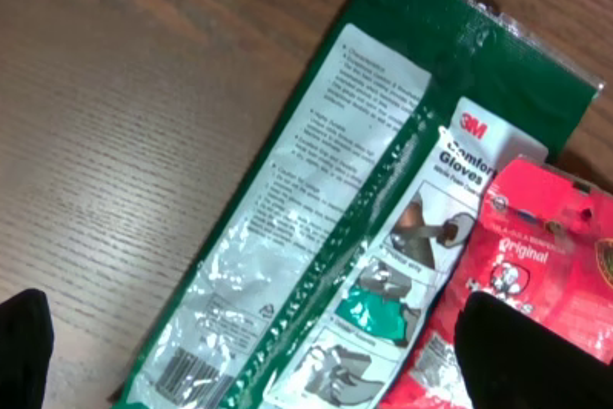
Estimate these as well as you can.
Operator: How much should the hand move in the plane normal to the approach direction to point right at the barcode at pixel (191, 385)? No need to be exact.
Robot: left 0.03 m, then down 0.17 m
Operator: Fingertips to the packet at pixel (434, 96): how far? No need to be exact.
Robot: ~0.19 m
Operator: If the hand keeps moving straight where it points, how far until the fingertips are level with the barcode at pixel (191, 385)? No need to be exact.
Robot: ~0.12 m
Operator: With respect to the gripper, is the red snack bag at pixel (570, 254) located on the left or on the right?
Robot: right
Operator: how far do the fingers have to go forward to get to the red snack bag
No need to be exact.
Robot: ~0.13 m
